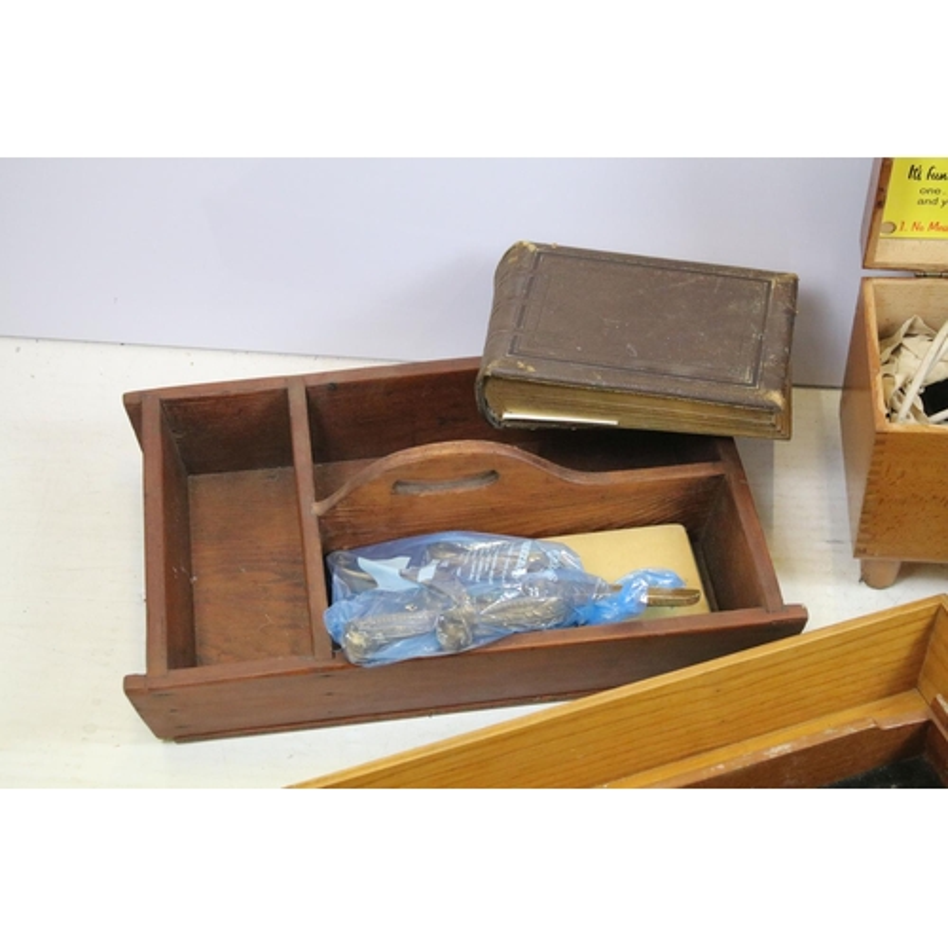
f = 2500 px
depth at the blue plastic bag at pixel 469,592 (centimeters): 141.3
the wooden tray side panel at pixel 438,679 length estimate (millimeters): 373
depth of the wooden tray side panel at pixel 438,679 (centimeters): 141.9
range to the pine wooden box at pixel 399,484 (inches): 57.2
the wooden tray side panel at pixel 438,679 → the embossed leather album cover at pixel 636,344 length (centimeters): 22.4
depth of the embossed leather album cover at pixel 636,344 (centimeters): 144.6
